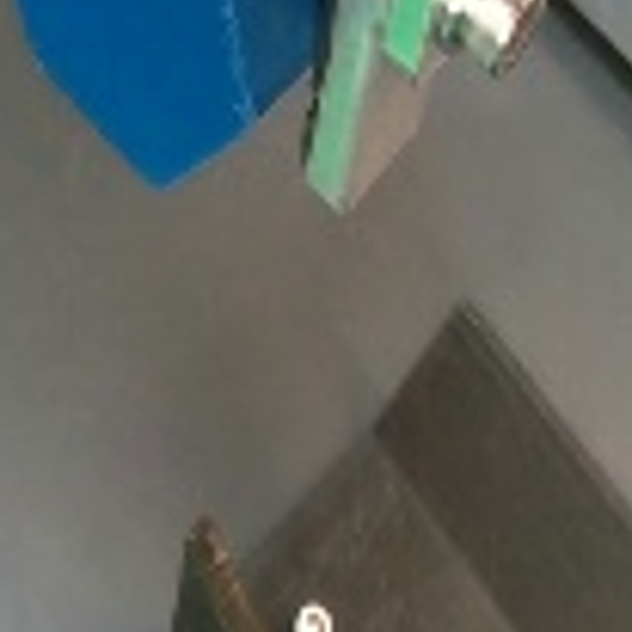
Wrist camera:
From the viewpoint of this photo, the surface at 592,328 is 33.0 cm away.
distance from the surface at 592,328 to the surface at 450,95 is roughly 7.8 cm
The surface at 21,340 lies at roughly 29.0 cm from the camera.
Straight-line distance, the surface at 21,340 to the surface at 52,39: 16.3 cm.
The 3D distance between the surface at 444,420 and the surface at 334,420 comes to 3.5 cm.
The camera sees the surface at 174,297 at a depth of 30.5 cm.
Between the surface at 334,420 and the surface at 450,95, the one more in the foreground is the surface at 334,420.
